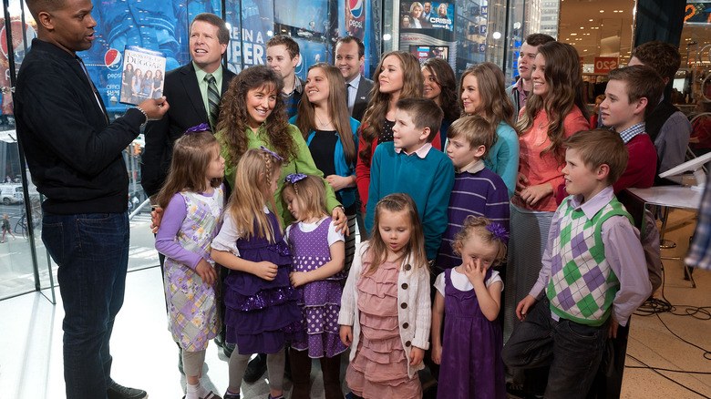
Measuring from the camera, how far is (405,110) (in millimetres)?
2307

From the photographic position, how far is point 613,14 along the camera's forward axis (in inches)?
257

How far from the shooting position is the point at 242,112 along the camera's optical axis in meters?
2.44

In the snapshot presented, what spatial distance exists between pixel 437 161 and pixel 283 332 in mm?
1033

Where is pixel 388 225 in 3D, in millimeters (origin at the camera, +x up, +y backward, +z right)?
(-108, -2064, 138)

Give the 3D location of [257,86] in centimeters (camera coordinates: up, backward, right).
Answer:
(55, -242, -48)

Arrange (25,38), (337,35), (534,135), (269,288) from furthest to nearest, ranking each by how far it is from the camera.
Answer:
(337,35), (25,38), (534,135), (269,288)

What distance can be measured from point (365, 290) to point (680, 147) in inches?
80.8

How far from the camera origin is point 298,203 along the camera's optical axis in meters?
2.30

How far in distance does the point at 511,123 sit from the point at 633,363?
1264mm

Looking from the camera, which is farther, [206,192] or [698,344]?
[206,192]

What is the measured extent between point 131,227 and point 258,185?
10.5ft

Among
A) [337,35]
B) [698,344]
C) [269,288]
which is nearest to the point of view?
[698,344]

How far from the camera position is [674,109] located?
2.93 meters

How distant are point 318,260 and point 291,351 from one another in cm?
47

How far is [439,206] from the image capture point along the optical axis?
7.36 feet

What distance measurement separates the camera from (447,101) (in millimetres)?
3096

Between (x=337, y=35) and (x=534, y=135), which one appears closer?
(x=534, y=135)

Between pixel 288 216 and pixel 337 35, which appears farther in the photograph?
pixel 337 35

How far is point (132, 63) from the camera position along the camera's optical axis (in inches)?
80.6

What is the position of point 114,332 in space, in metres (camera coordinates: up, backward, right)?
(-0.85, -3.16, -1.54)

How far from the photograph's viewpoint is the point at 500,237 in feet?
6.74

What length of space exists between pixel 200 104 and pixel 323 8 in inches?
149
